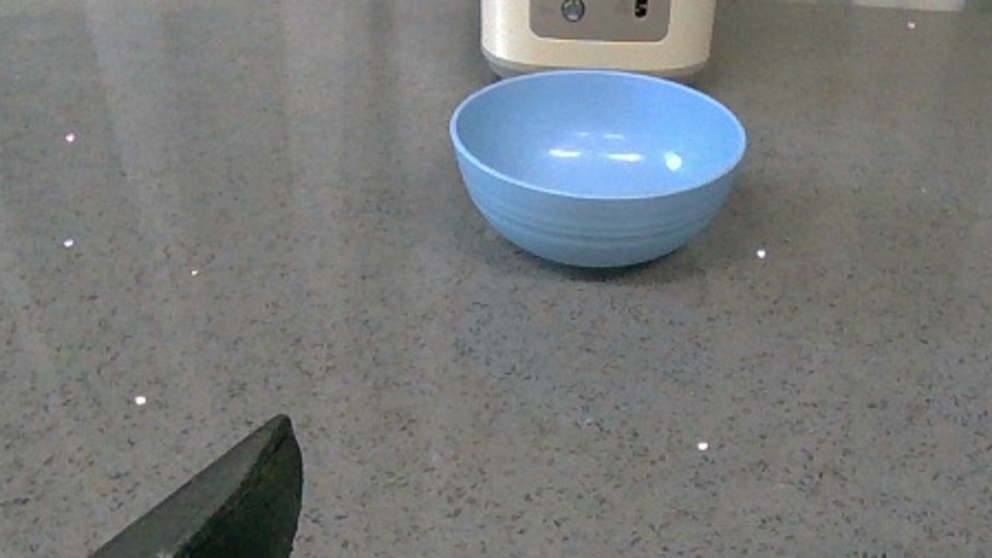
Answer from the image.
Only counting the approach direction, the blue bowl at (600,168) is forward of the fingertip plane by 35.7 centimetres.
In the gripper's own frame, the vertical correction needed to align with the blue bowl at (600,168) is 12.2 centimetres down.
